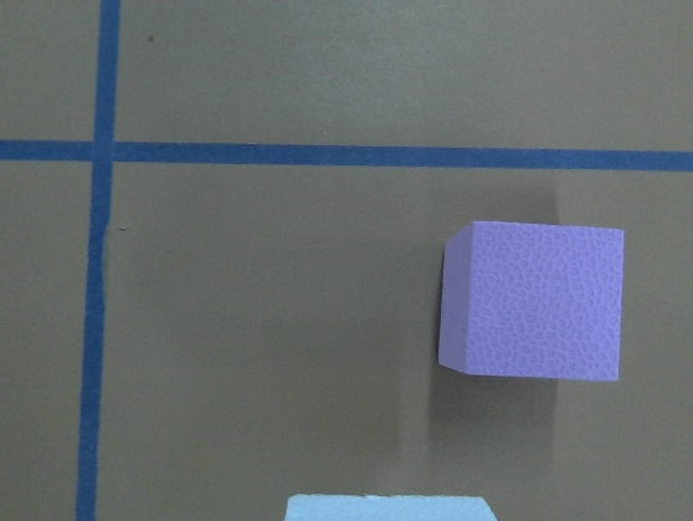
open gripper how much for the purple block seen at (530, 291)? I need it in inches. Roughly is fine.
3 in

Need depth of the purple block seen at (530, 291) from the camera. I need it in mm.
224 mm

